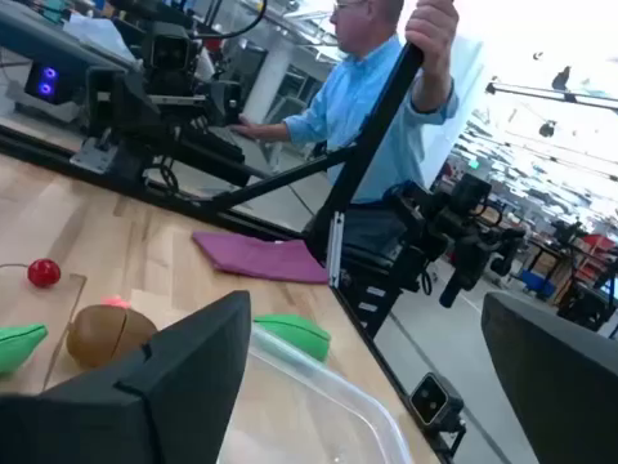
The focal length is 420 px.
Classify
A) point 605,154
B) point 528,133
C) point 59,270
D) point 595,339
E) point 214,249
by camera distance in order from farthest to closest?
point 528,133 > point 605,154 > point 214,249 > point 59,270 > point 595,339

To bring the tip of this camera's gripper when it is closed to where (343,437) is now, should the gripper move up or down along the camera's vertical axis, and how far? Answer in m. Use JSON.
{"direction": "down", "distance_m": 0.171}

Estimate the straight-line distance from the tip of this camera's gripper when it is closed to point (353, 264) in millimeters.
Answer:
760

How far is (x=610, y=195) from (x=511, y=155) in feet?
3.287

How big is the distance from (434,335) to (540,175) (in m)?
2.341

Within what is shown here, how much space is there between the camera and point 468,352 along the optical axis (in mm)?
2805

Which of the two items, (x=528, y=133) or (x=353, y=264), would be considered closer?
(x=353, y=264)

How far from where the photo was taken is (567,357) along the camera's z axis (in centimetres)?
7.1

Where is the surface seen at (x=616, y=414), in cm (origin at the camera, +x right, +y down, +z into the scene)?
(4.7, 2.8, 6.0)

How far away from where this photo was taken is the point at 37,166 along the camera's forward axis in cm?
64.2

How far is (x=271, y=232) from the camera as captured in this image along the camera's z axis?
83.4 centimetres

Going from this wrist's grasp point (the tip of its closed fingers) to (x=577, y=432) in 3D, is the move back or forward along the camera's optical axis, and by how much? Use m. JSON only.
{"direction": "back", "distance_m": 0.040}

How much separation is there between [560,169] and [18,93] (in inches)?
182.65

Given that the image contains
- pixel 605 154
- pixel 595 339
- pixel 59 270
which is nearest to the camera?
pixel 595 339

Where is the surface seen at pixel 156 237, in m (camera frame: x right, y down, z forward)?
(-0.217, 0.009, 0.606)

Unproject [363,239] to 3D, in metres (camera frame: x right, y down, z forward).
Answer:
(0.127, 0.017, 0.954)

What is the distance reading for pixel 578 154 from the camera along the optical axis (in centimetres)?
396.7

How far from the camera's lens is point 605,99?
3819 millimetres

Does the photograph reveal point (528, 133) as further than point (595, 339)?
Yes

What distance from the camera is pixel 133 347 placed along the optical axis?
32.8 centimetres

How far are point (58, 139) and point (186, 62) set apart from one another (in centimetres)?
34.2

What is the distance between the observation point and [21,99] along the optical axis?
115.30 inches

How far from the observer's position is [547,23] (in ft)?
13.160

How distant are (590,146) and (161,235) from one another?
450.5 cm

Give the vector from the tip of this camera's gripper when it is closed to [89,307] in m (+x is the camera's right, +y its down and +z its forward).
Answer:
(-0.187, 0.038, 0.223)

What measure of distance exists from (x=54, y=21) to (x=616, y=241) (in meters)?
4.254

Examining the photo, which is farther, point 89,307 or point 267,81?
point 267,81
